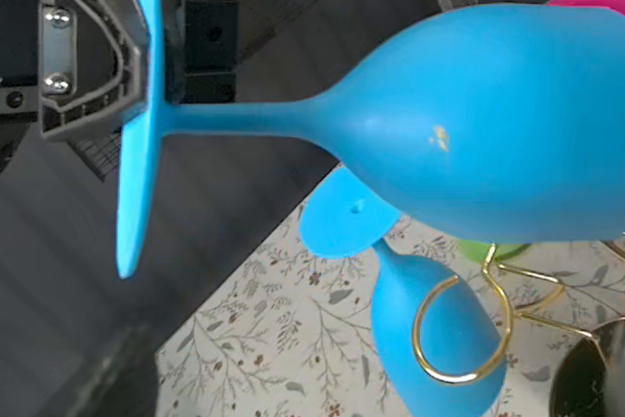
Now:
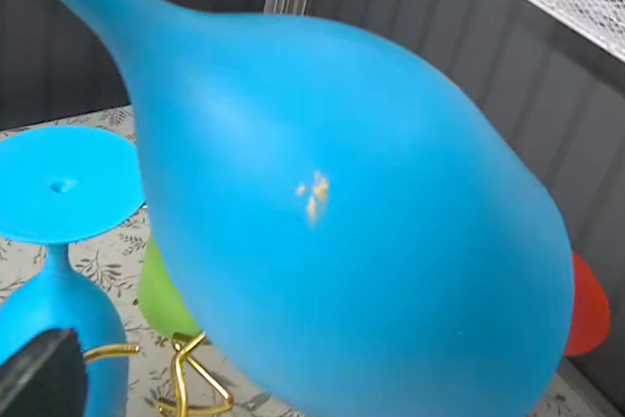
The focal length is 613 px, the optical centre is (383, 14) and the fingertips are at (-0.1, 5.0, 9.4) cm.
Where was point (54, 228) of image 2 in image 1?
[366, 239]
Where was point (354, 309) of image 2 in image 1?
[506, 181]
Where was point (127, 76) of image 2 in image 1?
[324, 145]
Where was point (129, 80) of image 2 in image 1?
[327, 147]
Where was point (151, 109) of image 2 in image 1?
[343, 160]
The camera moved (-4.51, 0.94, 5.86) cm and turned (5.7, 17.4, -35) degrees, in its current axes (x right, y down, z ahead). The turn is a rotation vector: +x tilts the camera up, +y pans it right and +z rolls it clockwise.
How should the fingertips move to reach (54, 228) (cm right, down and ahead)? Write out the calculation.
In image 1: (366, 239)
Lens distortion: small, but non-square pixels can throw off triangulation
Depth by eye ≈ 25.4 cm
Right of the camera ≈ -13.6 cm
Down from the camera ≈ 8.3 cm
From the fingertips = (right, down, depth) − fingertips = (-13.6, 8.3, 25.4) − (-0.1, 5.0, 9.4) = (-13.5, 3.3, 16.0) cm
Would closing now pinch that exact spot? no
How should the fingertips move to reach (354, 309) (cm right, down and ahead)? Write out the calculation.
In image 1: (506, 181)
Lens distortion: small
Without the rotation = (506, 181) rotated by (-5.7, -17.4, 35) degrees = (188, 234)
Disparity in x = 188 − 354 = -166 px
Pixels from centre = 188 − 383 = -195 px
Depth = (focal length × move right − pixels from centre × move ahead) ÷ disparity = (613 × (-4.51) − (-195) × 5.86) ÷ (-166) = (-2764.63 − (-1142.7)) ÷ (-166) = -1621.93 ÷ (-166) = 9.8 cm
Right of the camera ≈ -0.5 cm
Down from the camera ≈ 4.4 cm
From the fingertips = (right, down, depth) − fingertips = (-0.5, 4.4, 9.8) − (-0.1, 5.0, 9.4) = (-0.4, -0.6, 0.4) cm
Would closing now pinch that exact spot? maybe
